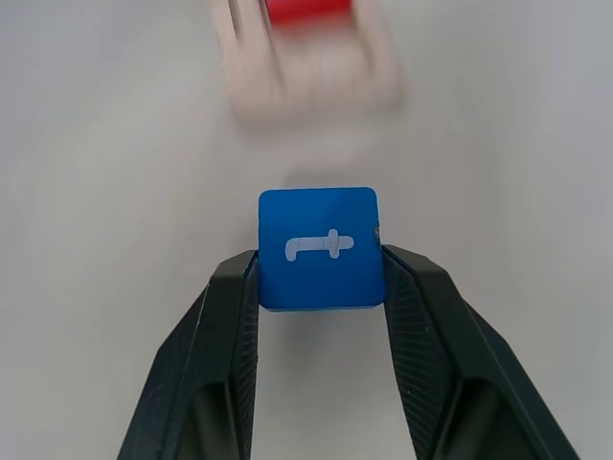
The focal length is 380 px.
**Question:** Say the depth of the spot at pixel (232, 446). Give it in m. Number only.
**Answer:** 0.066

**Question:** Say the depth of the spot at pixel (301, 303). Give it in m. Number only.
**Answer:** 0.091

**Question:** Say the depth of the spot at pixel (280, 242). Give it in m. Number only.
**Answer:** 0.096

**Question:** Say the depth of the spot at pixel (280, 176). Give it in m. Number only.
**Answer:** 0.142

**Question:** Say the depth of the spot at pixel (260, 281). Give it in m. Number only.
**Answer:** 0.093

